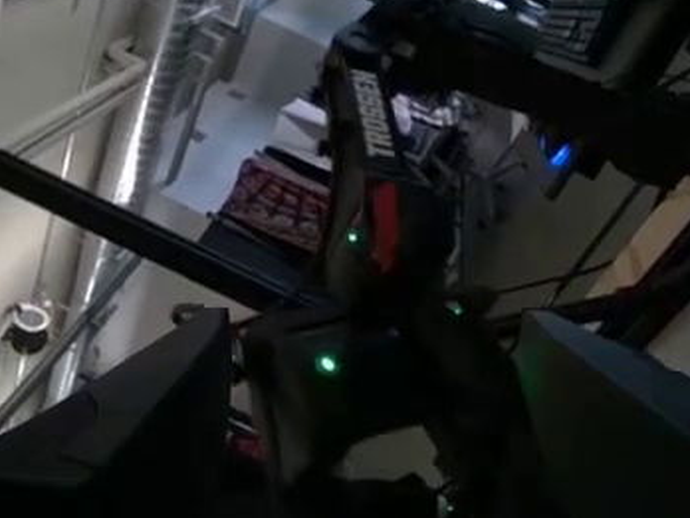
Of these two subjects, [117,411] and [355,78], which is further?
[355,78]

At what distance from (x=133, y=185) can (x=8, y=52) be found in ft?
6.339

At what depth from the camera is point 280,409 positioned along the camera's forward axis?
28.8 cm

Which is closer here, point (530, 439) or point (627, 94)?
point (530, 439)

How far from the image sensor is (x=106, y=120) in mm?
4894

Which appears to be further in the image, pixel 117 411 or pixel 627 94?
pixel 627 94

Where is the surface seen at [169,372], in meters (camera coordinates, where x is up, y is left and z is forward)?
(-0.014, 0.022, 0.079)

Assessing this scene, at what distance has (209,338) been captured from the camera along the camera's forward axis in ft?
0.302

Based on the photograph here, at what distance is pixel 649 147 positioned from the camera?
1.898 feet

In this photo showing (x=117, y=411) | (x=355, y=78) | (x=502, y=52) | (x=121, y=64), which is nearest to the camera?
(x=117, y=411)

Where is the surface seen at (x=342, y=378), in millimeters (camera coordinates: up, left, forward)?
(-51, 2, 282)

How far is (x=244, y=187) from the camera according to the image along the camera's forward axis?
4216mm

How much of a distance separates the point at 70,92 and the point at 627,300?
420.6cm

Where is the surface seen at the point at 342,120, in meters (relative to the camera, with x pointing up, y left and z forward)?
(0.092, 0.002, 0.427)

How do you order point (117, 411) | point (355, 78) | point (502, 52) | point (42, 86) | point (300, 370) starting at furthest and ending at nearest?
1. point (42, 86)
2. point (502, 52)
3. point (355, 78)
4. point (300, 370)
5. point (117, 411)

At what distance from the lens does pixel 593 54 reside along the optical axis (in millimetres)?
1042

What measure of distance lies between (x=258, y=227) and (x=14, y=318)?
2080 mm

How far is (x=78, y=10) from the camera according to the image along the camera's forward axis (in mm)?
3840

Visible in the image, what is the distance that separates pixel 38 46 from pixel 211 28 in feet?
6.345

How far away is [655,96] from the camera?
56.6 cm

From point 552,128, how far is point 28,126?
3720 millimetres

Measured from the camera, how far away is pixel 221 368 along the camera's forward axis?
0.096 meters

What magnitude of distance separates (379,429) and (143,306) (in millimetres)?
5425
